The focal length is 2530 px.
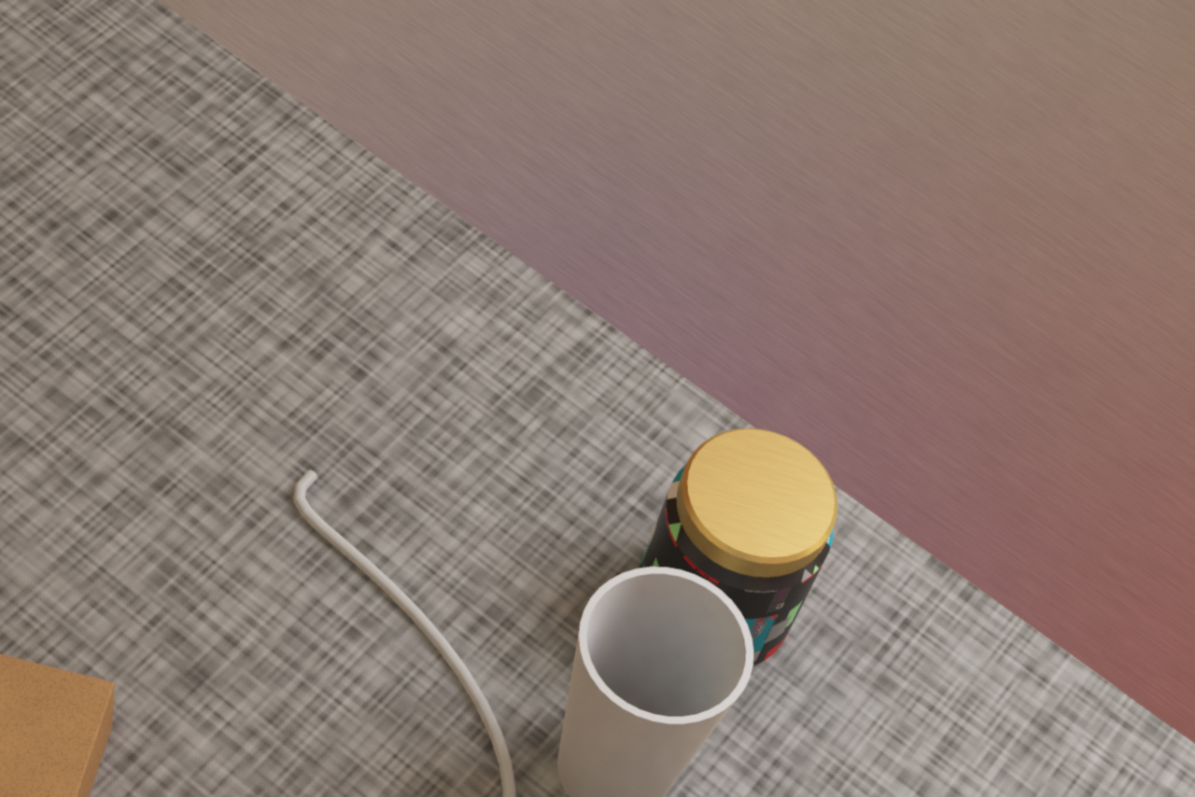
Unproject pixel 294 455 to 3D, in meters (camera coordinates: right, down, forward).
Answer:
(-0.138, 0.026, 1.154)

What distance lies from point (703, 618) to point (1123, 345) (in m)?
1.48

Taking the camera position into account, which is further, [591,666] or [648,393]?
[648,393]

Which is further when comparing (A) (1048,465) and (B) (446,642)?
(A) (1048,465)

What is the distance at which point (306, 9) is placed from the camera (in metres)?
2.49

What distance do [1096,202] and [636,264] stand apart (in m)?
0.49

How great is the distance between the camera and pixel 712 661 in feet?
3.42

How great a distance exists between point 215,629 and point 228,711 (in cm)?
4.0

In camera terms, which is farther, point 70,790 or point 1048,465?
point 1048,465

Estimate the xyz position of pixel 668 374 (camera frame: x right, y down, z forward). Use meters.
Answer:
(0.034, -0.011, 1.220)

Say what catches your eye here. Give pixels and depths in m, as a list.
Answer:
- cup (656, 669): 1.072 m

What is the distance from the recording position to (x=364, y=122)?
2419 millimetres

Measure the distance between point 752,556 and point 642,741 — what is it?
0.323 feet

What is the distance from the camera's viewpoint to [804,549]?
3.476 feet

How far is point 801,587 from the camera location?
3.543ft

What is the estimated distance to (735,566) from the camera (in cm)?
105.9

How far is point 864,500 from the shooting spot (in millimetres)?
2276

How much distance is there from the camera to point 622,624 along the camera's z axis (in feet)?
3.43
